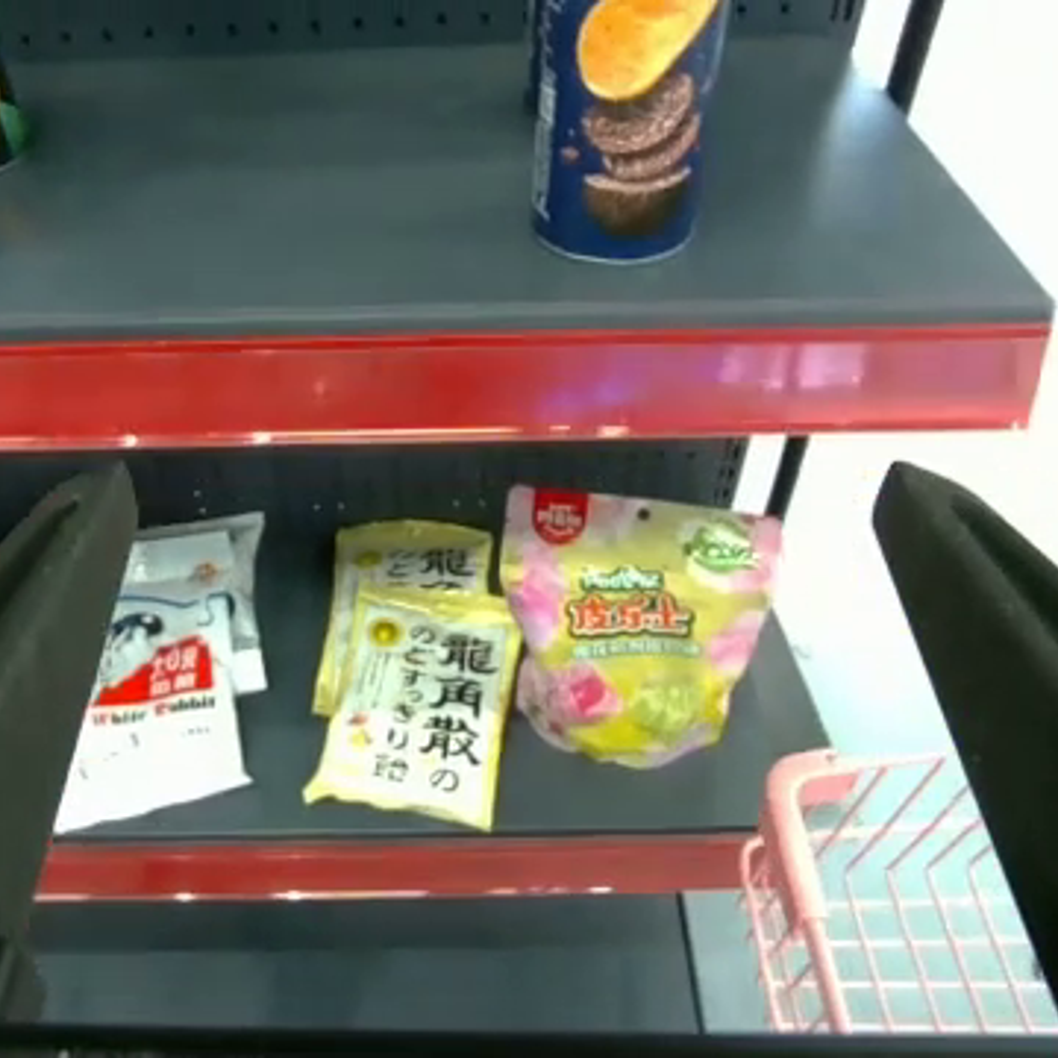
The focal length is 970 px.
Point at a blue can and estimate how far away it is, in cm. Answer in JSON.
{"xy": [621, 119], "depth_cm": 35.0}
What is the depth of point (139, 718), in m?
0.701
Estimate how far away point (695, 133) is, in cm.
36.1
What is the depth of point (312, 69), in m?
0.552
